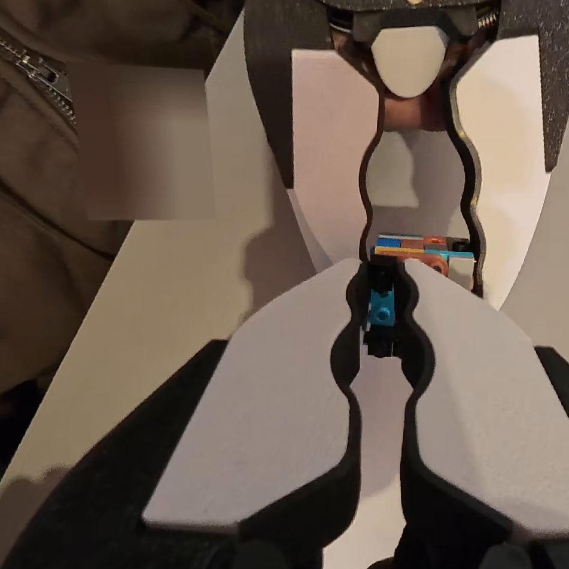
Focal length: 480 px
**Question:** How far is pixel [526, 64] from where the picture was taken in cm? Format: JSON
**Answer:** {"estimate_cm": 13.4}

**Question:** Pick the nearer of pixel [91, 267] and pixel [236, 388]. Format: JSON
**Answer:** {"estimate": "pixel [236, 388]"}

**Question:** From this vantage point, how far off is pixel [194, 328] in cm? Format: JSON
**Answer:** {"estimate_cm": 27.6}

**Question:** State how much farther from the camera pixel [260, 256] is than pixel [512, 25]. (Unit: cm) Format: JSON
**Answer:** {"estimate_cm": 14.0}

**Question:** Pixel [194, 328] from pixel [526, 64], distance in cm? Format: JSON
**Answer:** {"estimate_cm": 20.6}

**Question:** Determine whether pixel [57, 481] is positioned at a distance of less than 70 centimetres from the camera. Format: JSON
**Answer:** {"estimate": true}

